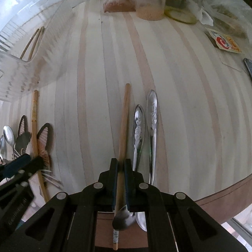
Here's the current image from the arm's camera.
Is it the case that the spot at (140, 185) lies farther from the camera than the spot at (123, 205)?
no
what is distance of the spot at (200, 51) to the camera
14 cm
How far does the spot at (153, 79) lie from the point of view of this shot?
14 cm
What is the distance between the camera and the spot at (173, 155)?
12 cm
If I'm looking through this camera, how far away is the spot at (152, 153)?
13 cm
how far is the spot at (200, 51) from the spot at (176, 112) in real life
12 cm
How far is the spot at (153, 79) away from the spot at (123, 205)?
16 cm
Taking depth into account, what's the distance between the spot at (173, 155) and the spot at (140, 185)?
7 cm
